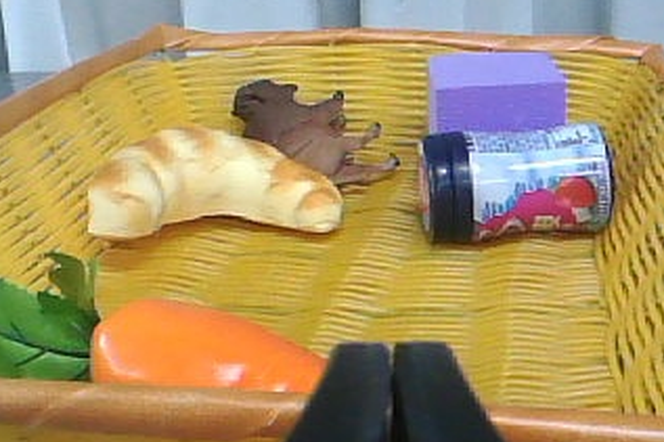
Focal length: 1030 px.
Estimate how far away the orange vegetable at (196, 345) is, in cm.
29.6
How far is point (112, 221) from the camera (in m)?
0.40
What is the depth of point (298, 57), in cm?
55.8
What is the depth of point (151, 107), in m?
0.52
